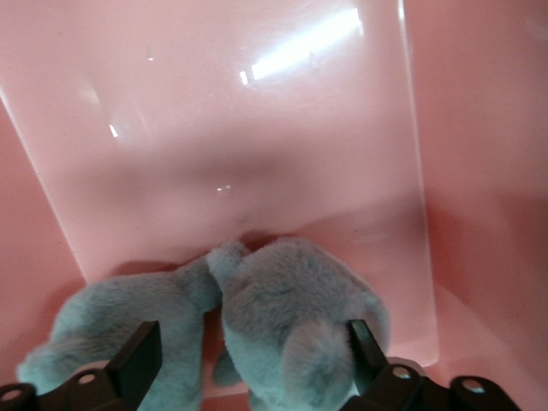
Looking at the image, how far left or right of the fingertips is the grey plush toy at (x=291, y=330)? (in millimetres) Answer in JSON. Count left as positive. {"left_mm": -17}
